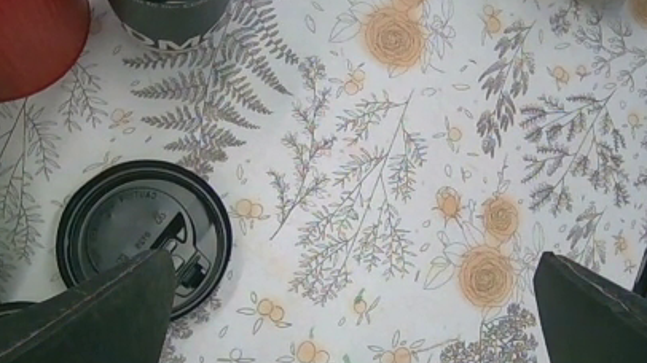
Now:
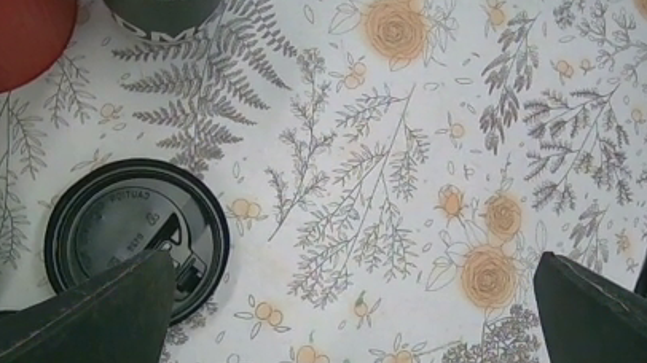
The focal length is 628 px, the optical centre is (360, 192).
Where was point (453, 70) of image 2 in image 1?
[450, 76]
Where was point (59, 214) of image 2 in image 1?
[71, 213]
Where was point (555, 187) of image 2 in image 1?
[552, 189]
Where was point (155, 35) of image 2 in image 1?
[162, 44]
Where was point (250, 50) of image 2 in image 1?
[254, 57]
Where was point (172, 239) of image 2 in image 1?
[178, 237]
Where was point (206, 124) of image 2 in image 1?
[211, 128]
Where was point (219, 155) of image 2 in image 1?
[223, 157]
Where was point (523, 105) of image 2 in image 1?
[519, 110]
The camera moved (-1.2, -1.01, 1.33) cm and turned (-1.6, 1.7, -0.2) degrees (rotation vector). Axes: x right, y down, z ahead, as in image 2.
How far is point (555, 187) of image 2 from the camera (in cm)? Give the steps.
Match in image 1: (552, 189)
Lens distortion: small
Without the rotation = (552, 189) rotated by (1.6, -1.7, 0.2) degrees = (532, 172)
Disparity in x = 532 - 555 = -23 px
Pixels from centre = 532 - 360 = 172 px
Depth = (focal length * move right - pixels from centre * move ahead) / disparity = (628 * (-1.2) - 172 * 1.33) / (-23) = (-753.6 - 228.76) / (-23) = -982.36 / (-23) = 42.7 cm
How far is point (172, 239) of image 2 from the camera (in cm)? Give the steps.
Match in image 1: (178, 237)
Lens distortion: small
Without the rotation = (178, 237) rotated by (1.6, -1.7, 0.2) degrees = (158, 219)
Disparity in y = 219 - 239 = -20 px
Pixels from centre = 219 - 192 = 27 px
Depth = (focal length * move down - pixels from centre * move ahead) / disparity = (628 * (-1.01) - 27 * 1.33) / (-20) = (-634.28 - 35.91) / (-20) = -670.19 / (-20) = 33.5 cm
